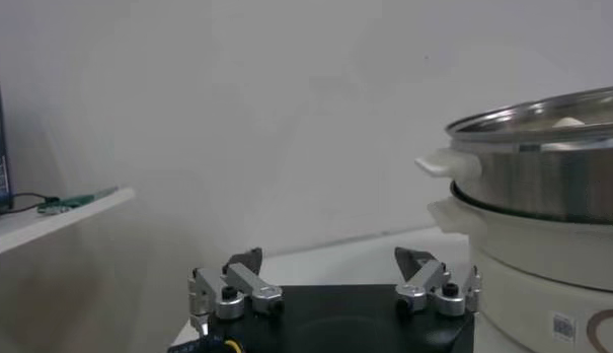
how far between the spot at pixel (x=518, y=326) and the spot at pixel (x=598, y=139)
(in cm)
Answer: 19
Give the 3D distance separating the spot at pixel (x=609, y=223) and the spot at pixel (x=43, y=147). (in cm)
Answer: 92
Which is at less depth: the spot at pixel (x=43, y=147) or the spot at pixel (x=609, y=223)?
Answer: spot at pixel (x=609, y=223)
I'd like the distance from the camera to the spot at pixel (x=163, y=113). (in cm)
Answer: 67
What's the distance between the spot at pixel (x=163, y=113) and the spot at pixel (x=180, y=130)? (in cm)
Answer: 5
For the spot at pixel (x=598, y=139) and the spot at pixel (x=120, y=290), which is farther from the camera?
Answer: spot at pixel (x=120, y=290)
